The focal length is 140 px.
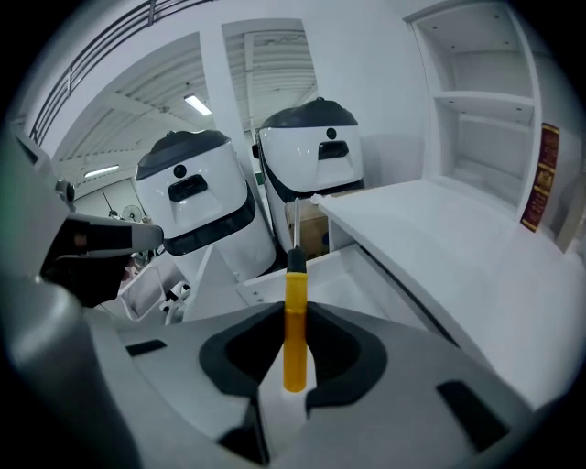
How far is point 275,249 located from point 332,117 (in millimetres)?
872

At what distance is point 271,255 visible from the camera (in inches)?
35.88

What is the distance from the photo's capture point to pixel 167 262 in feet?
2.75

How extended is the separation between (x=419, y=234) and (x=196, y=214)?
0.73 m

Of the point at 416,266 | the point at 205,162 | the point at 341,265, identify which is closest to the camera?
the point at 416,266

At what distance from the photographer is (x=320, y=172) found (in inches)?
24.21

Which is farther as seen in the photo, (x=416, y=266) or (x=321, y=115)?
(x=321, y=115)

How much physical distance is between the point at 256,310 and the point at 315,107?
737mm

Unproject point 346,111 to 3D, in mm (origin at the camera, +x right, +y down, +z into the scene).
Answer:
(260, -619, 538)

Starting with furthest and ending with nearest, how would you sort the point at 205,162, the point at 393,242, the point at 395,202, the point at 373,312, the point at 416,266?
the point at 205,162, the point at 373,312, the point at 395,202, the point at 393,242, the point at 416,266

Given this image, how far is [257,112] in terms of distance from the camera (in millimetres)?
3650

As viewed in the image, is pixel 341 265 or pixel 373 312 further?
pixel 341 265

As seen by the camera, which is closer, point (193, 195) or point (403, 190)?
point (403, 190)

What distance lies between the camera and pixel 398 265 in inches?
4.55

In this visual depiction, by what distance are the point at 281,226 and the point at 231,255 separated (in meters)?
0.34

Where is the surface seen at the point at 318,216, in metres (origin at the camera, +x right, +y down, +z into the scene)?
(0.069, -0.052, 0.407)

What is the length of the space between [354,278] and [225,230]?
1.933ft

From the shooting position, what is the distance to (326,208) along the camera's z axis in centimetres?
24.8

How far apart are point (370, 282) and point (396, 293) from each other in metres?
0.07

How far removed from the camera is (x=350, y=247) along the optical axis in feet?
1.06

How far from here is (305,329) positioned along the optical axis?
0.321ft

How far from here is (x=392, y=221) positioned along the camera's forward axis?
0.18 m

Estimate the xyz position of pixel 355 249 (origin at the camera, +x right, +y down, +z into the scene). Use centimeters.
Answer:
(14.6, 3.8, 31.6)
